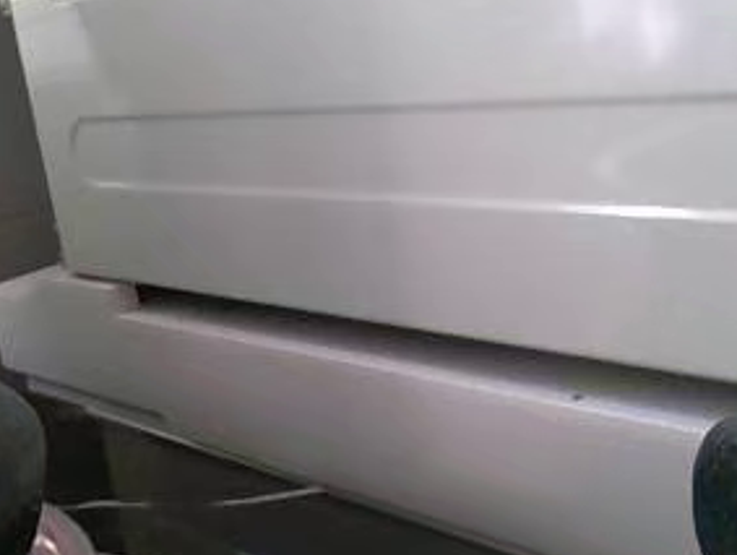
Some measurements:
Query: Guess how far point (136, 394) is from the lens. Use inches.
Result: 20.2
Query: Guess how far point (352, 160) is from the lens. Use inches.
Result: 14.9
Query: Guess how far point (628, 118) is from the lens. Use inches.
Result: 12.0
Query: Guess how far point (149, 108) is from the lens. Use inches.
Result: 17.8
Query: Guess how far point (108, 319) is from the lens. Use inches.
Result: 20.4
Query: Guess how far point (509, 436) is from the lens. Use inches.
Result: 14.0
